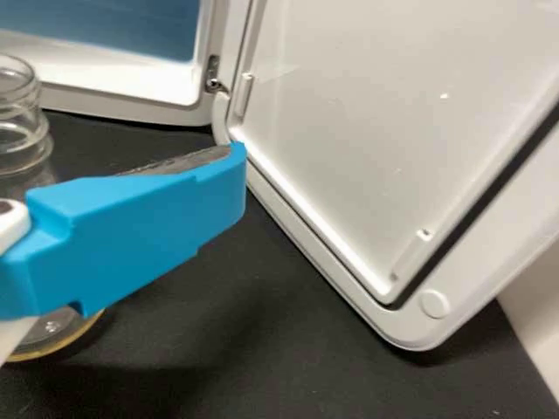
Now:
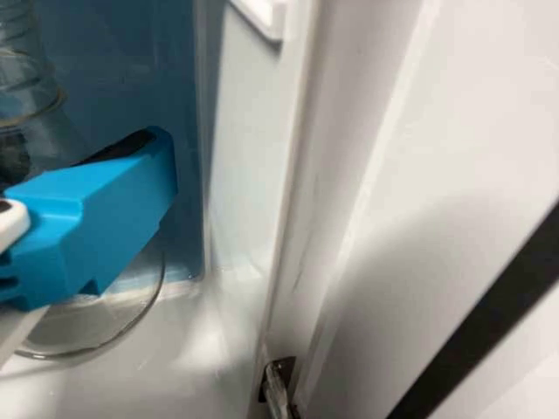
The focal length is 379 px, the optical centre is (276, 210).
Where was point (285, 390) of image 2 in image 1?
[214, 73]
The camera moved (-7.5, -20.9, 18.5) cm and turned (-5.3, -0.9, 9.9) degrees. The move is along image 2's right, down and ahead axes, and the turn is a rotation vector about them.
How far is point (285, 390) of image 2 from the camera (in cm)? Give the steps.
In image 1: (214, 73)
Lens distortion: small
Corrected for the turn = (214, 73) rotated by (5.3, 0.9, -9.9) degrees = (191, 45)
Parallax in y = 45 − 390 = -345 px
Pixels from centre = 45 − 210 = -165 px
Depth = (focal length × move down − pixels from centre × move ahead) / parallax = (379 × (-20.9) − (-165) × 18.5) / (-345) = (-7921.1 − (-3052.5)) / (-345) = -4868.6 / (-345) = 14.1 cm
